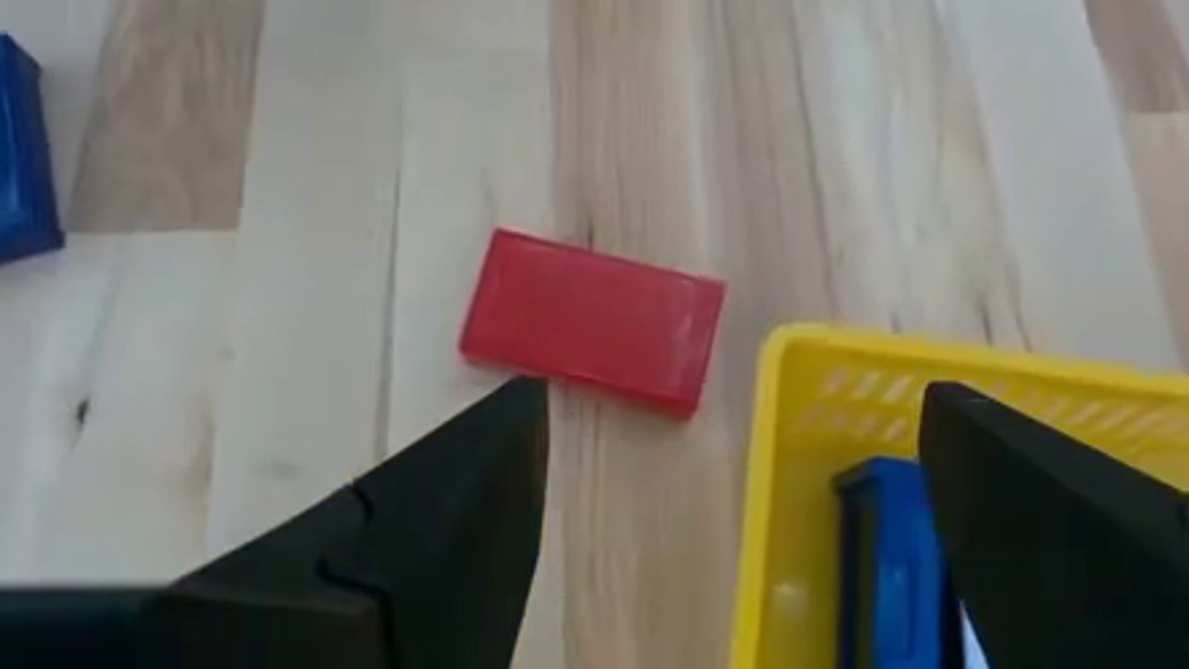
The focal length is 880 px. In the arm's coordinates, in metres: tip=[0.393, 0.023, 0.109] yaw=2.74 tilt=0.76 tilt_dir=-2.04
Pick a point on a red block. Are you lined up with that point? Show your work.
Red block: pixel (586, 316)
Where the gripper would land, going straight down: (668, 529)
Gap right in the picture ~ -0.022 m
Gap up in the picture ~ 0.049 m
Picture right, in the arm's axes = (cos(yaw), sin(yaw)) = (cos(2.74), sin(2.74)) = (-0.920, 0.391)
Picture up, in the arm's axes = (-sin(yaw), cos(yaw)) = (-0.391, -0.920)
Move = gap right * picture right + gap up * picture up = -0.022 * (-0.920, 0.391) + 0.049 * (-0.391, -0.920) = (0.001, -0.054) m
Goal = tip + move = (0.393, 0.023) + (0.001, -0.054) = (0.394, -0.031) m
Length of the move = sqrt(0.001**2 + (-0.054)**2) = 0.054 m
Lined up (within 0.02 m)? 0.054 >= 0.02, so no
